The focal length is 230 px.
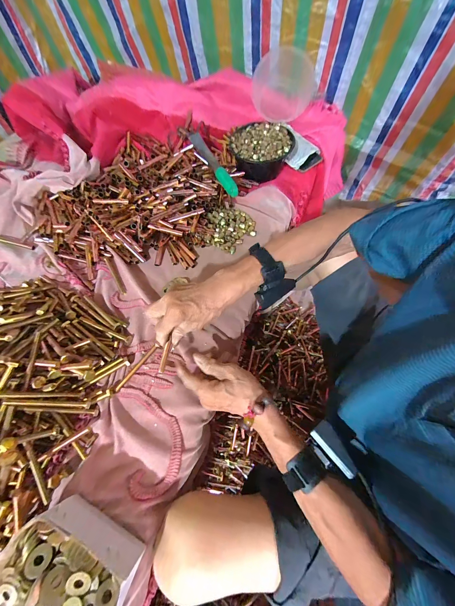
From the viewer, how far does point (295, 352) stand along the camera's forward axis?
780mm

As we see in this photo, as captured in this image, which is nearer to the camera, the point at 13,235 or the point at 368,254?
the point at 368,254

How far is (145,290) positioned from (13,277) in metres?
0.298

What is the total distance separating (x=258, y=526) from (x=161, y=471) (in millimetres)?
153

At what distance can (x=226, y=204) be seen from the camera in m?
0.582

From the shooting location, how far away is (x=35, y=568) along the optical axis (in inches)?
9.98

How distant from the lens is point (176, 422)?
1.214 feet

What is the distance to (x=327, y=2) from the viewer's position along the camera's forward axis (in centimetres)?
56.2

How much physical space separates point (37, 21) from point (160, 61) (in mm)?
403

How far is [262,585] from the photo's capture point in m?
0.285

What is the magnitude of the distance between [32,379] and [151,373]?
0.171 m

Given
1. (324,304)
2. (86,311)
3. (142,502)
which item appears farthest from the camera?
(324,304)

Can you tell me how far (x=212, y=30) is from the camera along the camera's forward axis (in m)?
0.647

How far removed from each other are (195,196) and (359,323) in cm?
46.8

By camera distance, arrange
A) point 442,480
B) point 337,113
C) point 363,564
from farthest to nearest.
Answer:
point 337,113 → point 363,564 → point 442,480

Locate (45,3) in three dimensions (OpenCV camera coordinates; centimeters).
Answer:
(-56.6, -93.1, 70.3)

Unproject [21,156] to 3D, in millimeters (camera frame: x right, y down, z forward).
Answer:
(-609, -433, 668)

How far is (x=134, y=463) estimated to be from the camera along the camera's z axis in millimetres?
349

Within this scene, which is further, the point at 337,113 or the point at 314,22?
the point at 337,113

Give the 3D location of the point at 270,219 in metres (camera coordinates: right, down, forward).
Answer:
(0.108, -0.207, 0.562)

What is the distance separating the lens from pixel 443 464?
205 mm

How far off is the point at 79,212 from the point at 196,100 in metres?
0.571

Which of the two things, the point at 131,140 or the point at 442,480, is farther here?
the point at 131,140
